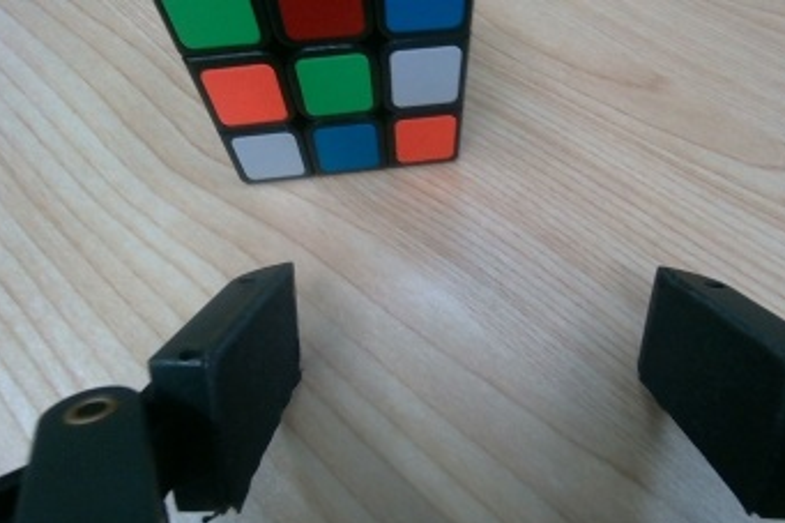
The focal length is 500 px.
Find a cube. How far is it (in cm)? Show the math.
Location: (328, 77)
Edges: (199, 91), (463, 91)
Span in the image = 463 - 199 = 264 px
True span ~ 5.0 cm
Depth = focal length * true span / span in the image = 500 * 5.0 / 264 = 9.5 cm
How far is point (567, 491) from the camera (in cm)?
9.2
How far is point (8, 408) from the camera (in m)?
0.100
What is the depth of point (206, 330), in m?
0.061
